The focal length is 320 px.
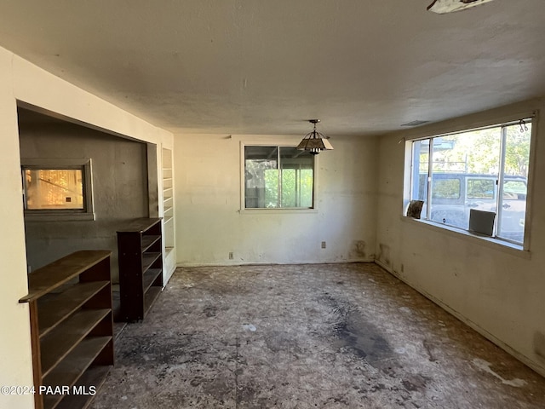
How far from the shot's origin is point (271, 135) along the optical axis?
217 inches

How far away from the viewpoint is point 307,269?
553cm

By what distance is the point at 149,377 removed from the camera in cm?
259

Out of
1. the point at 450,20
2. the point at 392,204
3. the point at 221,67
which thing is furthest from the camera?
the point at 392,204

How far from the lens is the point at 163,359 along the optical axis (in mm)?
2850

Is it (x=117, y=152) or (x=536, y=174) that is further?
(x=117, y=152)

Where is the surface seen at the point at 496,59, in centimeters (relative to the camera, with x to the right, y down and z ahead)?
(123, -79, 174)

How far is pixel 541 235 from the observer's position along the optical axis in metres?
2.69

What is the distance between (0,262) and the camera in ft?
5.00

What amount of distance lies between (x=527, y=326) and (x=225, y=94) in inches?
129

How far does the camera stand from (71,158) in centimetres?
438

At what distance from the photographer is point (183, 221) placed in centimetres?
557

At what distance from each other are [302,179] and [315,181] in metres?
0.23

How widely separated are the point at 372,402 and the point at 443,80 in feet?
7.62

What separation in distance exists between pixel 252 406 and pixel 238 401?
0.39ft

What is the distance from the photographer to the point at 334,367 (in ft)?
9.01

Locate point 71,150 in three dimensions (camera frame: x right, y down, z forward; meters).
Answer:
(-2.76, -0.74, 4.37)

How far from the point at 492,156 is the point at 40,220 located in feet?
18.6

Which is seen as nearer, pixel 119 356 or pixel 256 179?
pixel 119 356

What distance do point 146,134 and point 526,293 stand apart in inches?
169

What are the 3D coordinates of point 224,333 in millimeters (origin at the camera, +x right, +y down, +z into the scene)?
(-502, 1347, 3324)

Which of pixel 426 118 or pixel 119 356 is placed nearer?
pixel 119 356

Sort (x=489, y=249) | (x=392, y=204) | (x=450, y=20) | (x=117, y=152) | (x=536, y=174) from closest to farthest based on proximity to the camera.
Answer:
(x=450, y=20)
(x=536, y=174)
(x=489, y=249)
(x=117, y=152)
(x=392, y=204)
